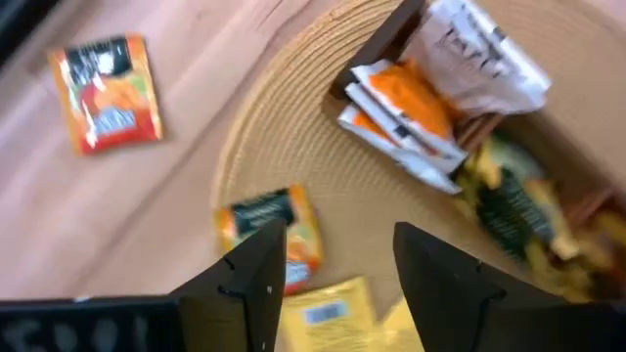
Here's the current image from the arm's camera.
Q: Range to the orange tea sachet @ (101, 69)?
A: Around 220 mm.
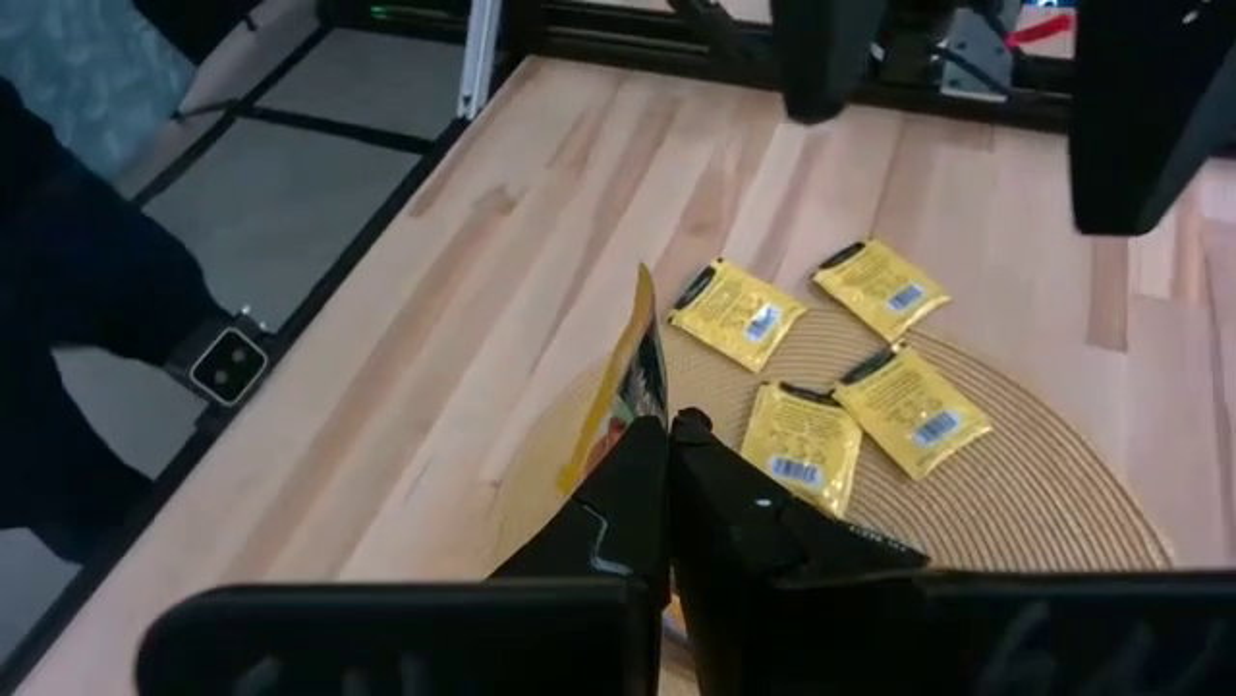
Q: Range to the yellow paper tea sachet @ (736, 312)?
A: Around 430 mm.
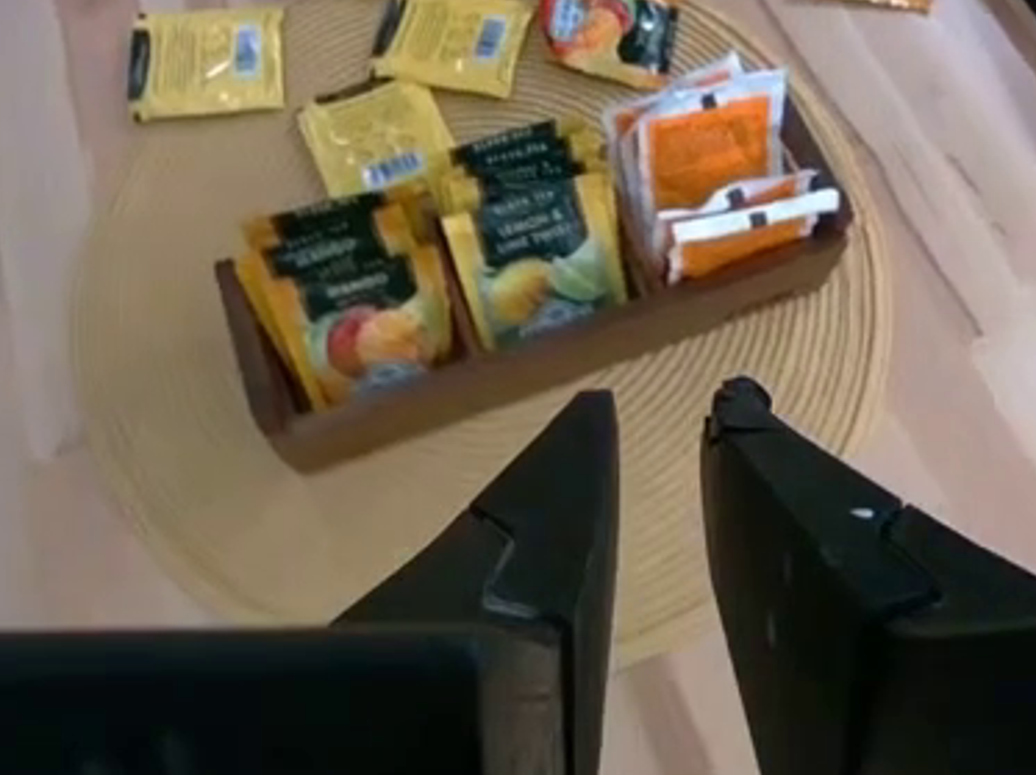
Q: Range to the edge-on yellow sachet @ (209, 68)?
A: Around 453 mm.
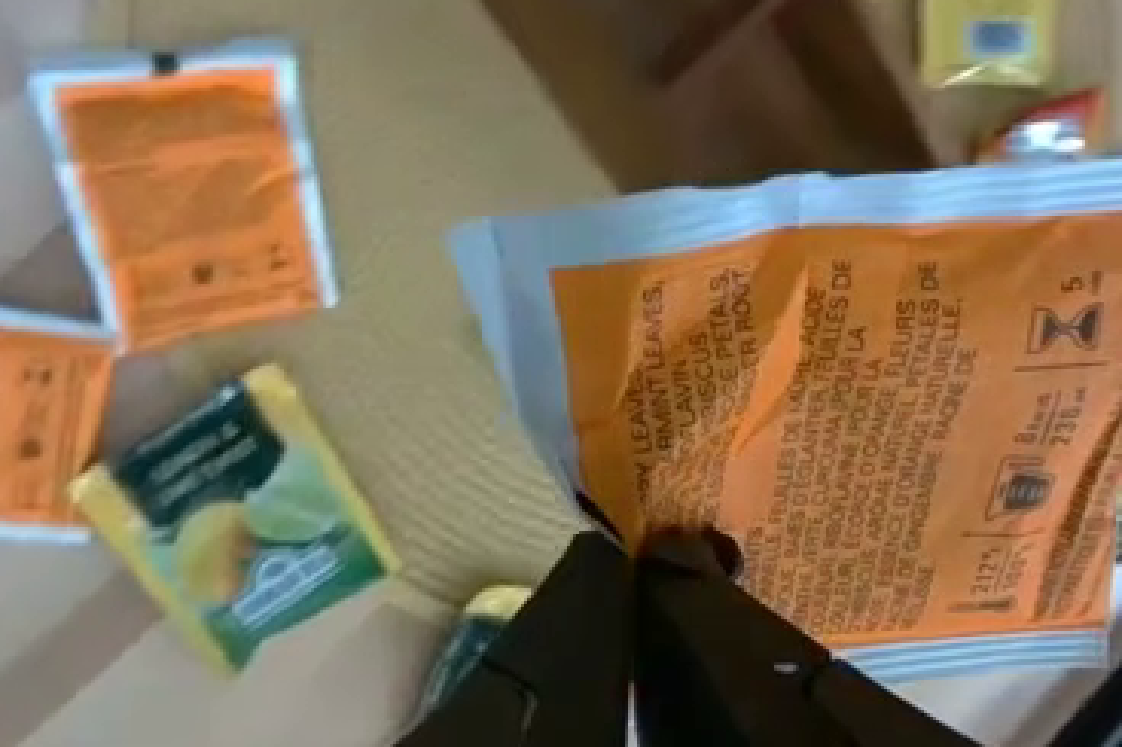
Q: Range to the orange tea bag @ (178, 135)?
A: Around 260 mm.
